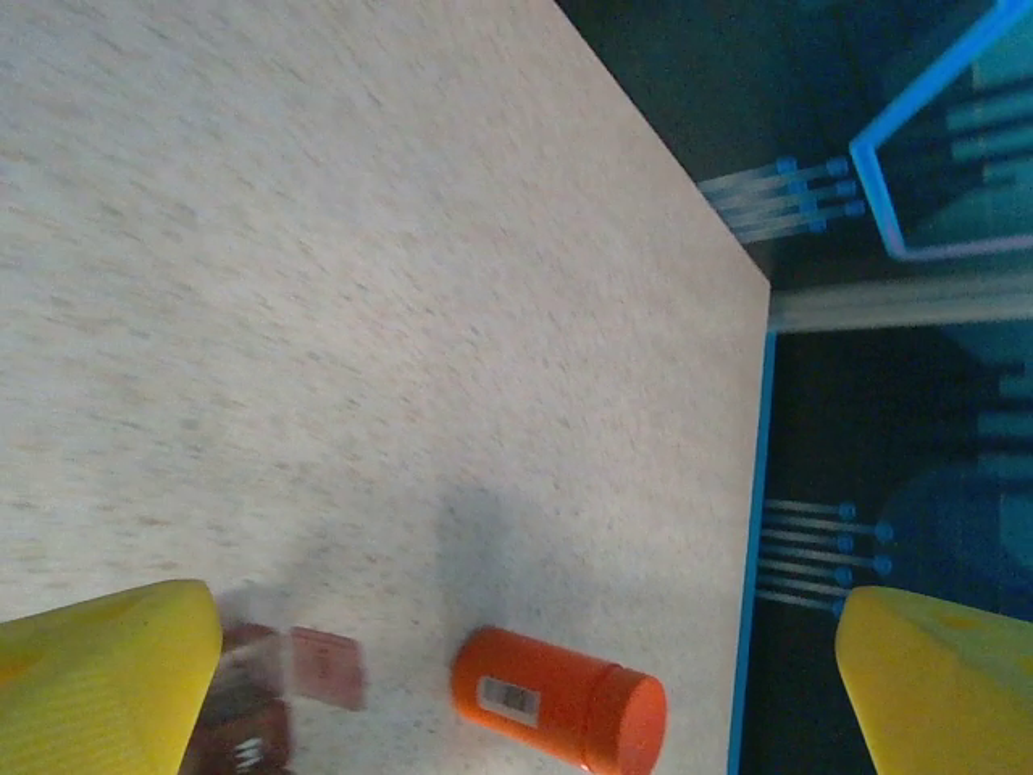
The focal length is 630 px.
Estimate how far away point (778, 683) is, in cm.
71.8
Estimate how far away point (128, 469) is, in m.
0.229
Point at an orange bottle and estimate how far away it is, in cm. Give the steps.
Location: (557, 699)
Opposite edges: (452, 667), (664, 738)
Size in the image = sqrt((664 - 452)^2 + (738 - 667)^2) = 224 px
True size ≈ 11.9 cm
Depth = focal length * true size / size in the image = 630 * 11.9 / 224 = 33.5 cm
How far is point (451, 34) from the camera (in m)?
0.362
